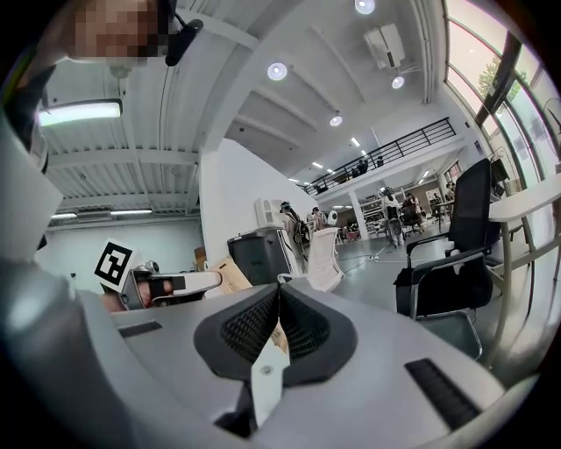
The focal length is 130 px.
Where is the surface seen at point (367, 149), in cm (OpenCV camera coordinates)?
(452.9, -373.9, 577.4)

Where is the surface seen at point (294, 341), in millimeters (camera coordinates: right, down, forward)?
(10, 89, 78)

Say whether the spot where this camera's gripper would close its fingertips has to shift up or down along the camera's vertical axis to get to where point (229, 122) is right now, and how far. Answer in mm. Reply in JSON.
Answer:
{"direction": "up", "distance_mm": 1232}

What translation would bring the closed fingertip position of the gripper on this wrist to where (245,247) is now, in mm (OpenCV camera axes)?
(-376, 239, 1287)

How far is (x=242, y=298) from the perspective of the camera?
8.0cm

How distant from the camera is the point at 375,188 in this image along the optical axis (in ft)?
16.250

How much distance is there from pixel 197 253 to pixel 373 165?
21.965 feet

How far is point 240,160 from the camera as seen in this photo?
9.966 feet

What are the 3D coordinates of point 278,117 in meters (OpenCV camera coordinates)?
(-0.130, -4.410, 4.876)

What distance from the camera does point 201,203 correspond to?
153.1 cm

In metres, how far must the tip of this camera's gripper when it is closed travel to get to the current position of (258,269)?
1.311

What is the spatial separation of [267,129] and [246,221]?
477.2 centimetres

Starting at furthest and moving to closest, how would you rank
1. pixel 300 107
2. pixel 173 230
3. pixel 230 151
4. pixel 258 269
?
1. pixel 300 107
2. pixel 173 230
3. pixel 230 151
4. pixel 258 269

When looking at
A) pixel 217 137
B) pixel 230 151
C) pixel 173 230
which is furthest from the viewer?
pixel 173 230

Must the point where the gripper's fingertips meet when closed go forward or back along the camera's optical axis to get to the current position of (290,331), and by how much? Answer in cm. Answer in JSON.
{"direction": "back", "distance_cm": 2.1}

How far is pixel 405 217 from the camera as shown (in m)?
3.301

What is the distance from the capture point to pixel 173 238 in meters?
3.582

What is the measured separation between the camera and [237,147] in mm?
3119

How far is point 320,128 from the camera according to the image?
5563 millimetres

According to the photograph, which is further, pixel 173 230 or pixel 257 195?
pixel 173 230

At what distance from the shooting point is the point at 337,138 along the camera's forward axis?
5.497 metres

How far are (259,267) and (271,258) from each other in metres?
0.148

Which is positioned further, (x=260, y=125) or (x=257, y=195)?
(x=260, y=125)

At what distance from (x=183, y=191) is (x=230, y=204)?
176.2 cm

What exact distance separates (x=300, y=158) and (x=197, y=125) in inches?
248.96

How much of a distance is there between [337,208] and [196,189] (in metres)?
5.893

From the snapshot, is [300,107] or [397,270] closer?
[397,270]
